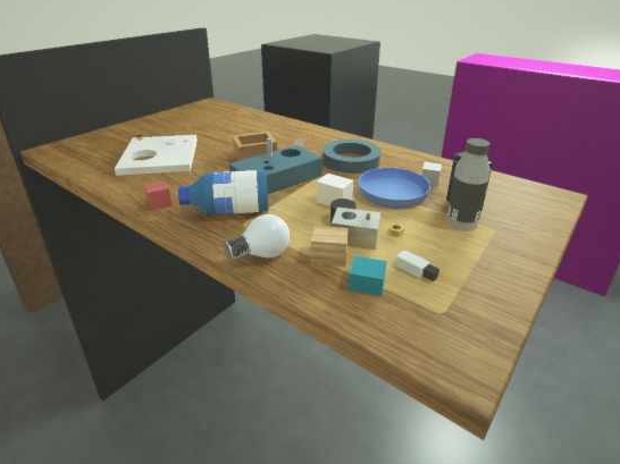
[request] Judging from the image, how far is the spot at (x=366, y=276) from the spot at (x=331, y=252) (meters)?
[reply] 0.065
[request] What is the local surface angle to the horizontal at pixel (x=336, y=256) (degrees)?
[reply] 90
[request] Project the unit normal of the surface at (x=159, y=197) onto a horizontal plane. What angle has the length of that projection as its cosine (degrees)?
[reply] 0
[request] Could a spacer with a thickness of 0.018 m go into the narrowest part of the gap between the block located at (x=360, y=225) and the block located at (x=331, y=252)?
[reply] No.
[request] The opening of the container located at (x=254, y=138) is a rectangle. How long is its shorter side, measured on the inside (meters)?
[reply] 0.048
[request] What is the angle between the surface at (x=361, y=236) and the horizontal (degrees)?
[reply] 90
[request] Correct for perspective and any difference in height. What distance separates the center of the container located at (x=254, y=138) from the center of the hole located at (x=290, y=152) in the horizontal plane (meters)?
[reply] 0.099
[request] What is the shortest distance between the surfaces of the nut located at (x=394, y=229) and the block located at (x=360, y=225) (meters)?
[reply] 0.015
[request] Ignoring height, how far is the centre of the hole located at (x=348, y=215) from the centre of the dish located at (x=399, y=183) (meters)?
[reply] 0.158
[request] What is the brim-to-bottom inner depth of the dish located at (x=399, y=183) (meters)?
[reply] 0.018
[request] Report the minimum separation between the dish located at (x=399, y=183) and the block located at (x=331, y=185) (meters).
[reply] 0.018
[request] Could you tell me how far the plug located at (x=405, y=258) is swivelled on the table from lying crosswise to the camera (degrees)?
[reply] 44
